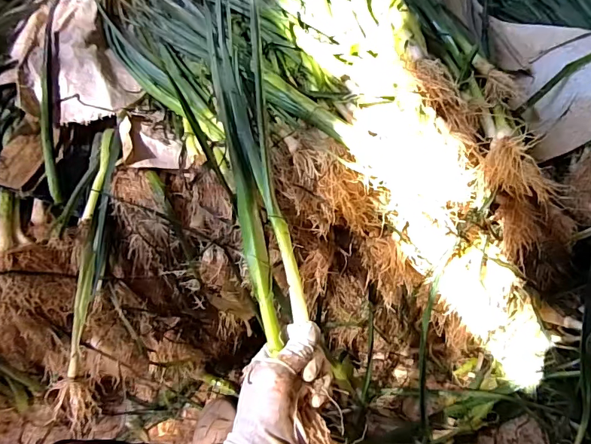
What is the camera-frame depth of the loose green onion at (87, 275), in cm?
55.7
